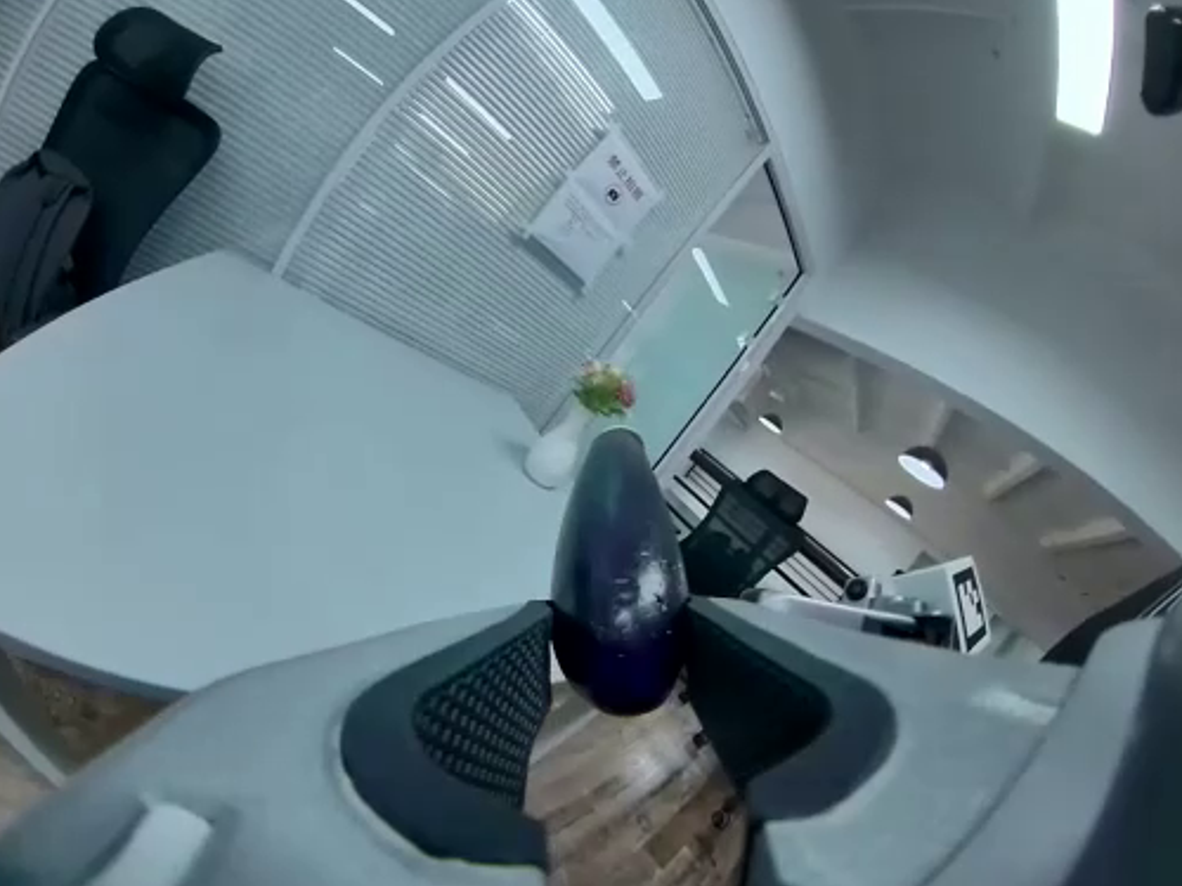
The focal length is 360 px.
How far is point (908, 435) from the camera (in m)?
4.588
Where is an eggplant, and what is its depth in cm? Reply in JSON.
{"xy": [620, 561], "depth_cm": 10.3}
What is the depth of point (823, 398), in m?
5.361
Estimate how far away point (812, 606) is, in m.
0.170
